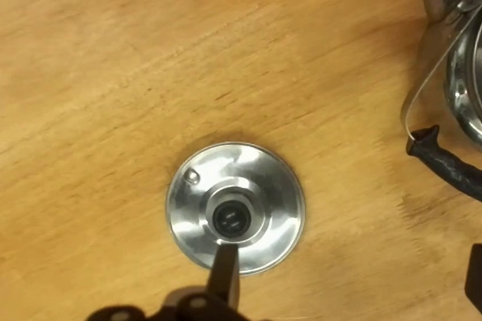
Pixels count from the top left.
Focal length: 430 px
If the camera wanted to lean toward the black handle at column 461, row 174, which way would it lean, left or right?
right
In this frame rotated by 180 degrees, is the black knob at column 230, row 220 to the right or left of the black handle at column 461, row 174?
right
